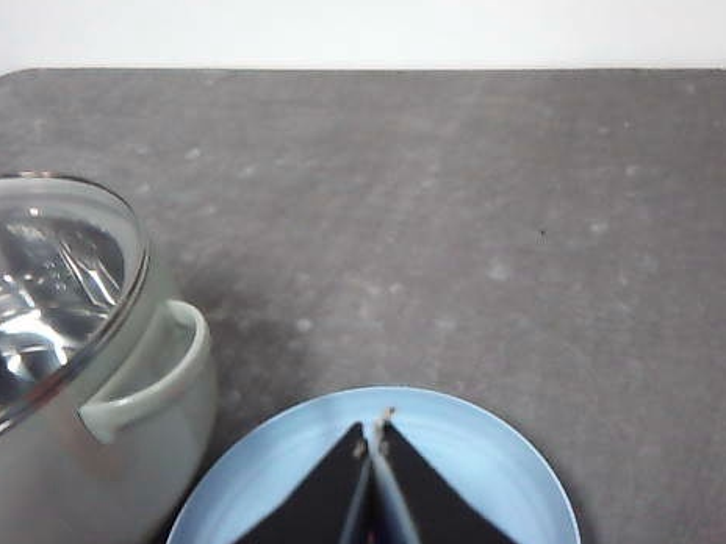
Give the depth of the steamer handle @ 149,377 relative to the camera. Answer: around 32.8 centimetres
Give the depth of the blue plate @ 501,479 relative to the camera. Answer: around 36.8 centimetres
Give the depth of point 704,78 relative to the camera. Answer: around 68.5 centimetres
